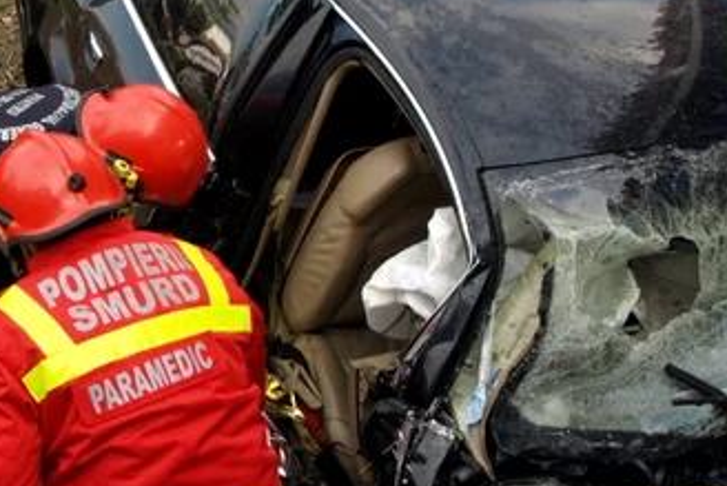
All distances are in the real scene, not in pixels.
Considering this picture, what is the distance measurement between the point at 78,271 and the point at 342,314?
964 mm

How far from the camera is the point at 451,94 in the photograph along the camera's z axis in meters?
2.77

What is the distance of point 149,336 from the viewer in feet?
8.10

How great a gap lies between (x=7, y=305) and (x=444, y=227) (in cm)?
98

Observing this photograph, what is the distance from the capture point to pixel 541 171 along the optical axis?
2.69 metres

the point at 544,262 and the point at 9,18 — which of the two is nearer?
the point at 544,262

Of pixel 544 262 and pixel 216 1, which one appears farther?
pixel 216 1

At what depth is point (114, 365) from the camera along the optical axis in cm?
243

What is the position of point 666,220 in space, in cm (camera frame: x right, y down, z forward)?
(64, -5, 272)

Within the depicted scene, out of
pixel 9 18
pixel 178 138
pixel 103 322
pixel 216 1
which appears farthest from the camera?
pixel 9 18

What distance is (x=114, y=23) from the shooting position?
12.5ft

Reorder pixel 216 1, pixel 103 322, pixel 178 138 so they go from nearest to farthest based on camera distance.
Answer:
pixel 103 322
pixel 178 138
pixel 216 1

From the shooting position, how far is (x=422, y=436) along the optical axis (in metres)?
2.57

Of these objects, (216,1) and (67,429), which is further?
(216,1)

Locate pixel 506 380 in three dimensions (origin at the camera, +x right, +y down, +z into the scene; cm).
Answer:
(28, 28, 254)

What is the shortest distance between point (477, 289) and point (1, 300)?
98 centimetres

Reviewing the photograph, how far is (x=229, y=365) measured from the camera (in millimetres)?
2578

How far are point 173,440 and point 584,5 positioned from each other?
1.46 m

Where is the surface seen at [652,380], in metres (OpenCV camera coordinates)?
(0.59, 0.28, 2.66)

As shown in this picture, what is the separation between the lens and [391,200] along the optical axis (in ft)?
10.1

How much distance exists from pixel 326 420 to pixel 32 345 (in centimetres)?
92

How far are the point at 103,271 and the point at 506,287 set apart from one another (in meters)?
0.83

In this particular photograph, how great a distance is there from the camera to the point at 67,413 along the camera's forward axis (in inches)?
96.4
